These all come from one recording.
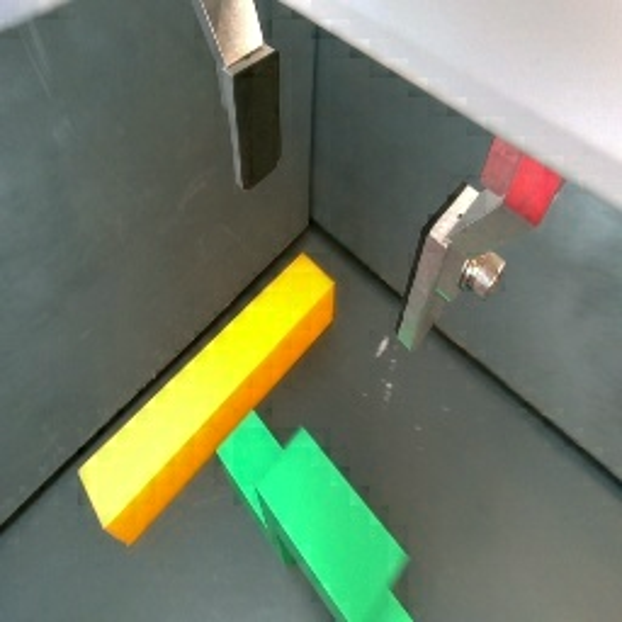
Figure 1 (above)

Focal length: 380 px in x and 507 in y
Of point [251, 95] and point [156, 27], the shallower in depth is point [251, 95].
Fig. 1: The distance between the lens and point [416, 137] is 30.9 cm.
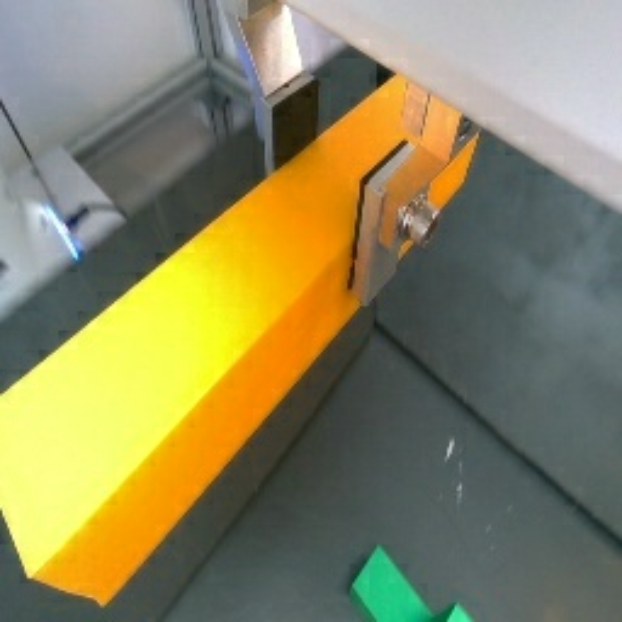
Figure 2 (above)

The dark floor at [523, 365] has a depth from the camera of 35.6 cm.
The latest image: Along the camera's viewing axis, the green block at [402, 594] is 27.3 cm out.
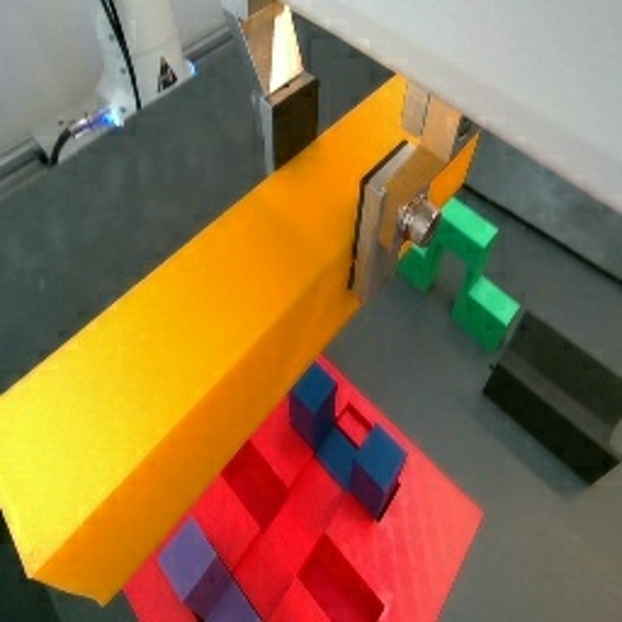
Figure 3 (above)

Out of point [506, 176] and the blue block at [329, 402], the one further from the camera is point [506, 176].
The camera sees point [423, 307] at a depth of 48.8 cm.
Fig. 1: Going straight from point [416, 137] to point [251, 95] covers 20.0 cm.
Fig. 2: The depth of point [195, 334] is 11.0 cm.
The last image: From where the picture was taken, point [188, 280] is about 12.2 cm away.
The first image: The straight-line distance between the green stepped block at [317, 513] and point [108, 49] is 27.5 cm.
